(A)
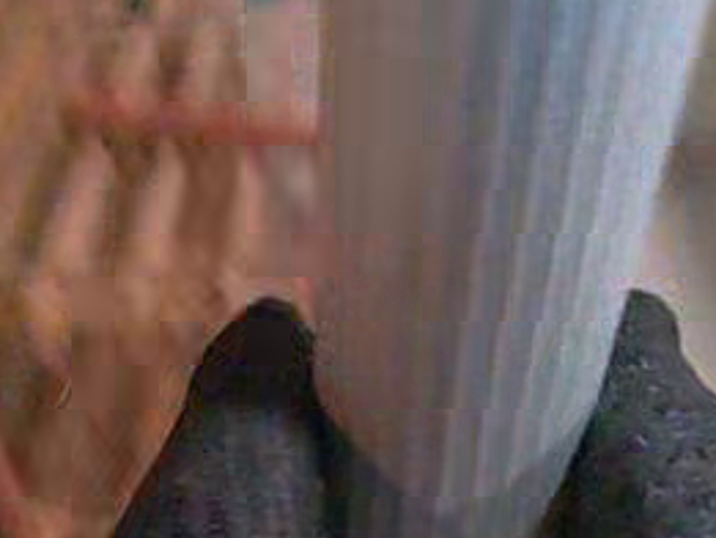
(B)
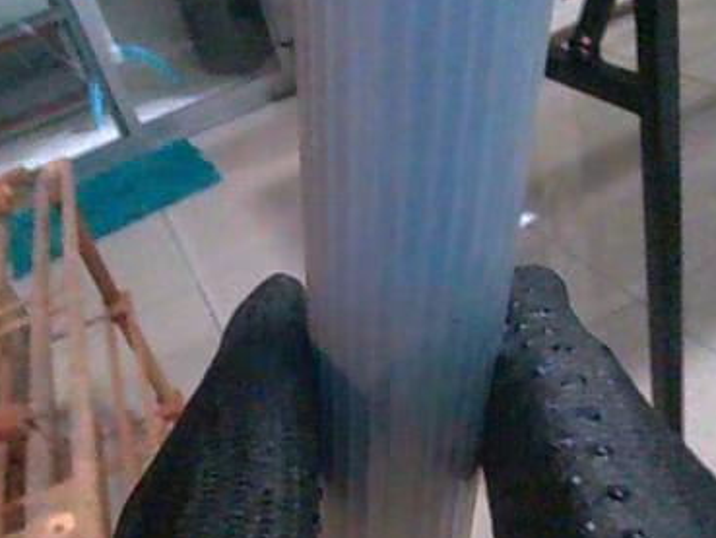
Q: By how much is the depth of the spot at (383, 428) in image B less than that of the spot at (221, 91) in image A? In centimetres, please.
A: 61.6 cm
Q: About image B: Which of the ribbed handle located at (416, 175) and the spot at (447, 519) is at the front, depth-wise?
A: The ribbed handle located at (416, 175)
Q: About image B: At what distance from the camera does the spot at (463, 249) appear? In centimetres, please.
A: 7.1 cm
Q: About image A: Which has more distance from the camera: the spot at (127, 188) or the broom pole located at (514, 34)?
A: The spot at (127, 188)
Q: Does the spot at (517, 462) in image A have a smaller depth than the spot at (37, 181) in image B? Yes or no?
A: Yes
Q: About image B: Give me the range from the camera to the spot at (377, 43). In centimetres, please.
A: 6.3 cm
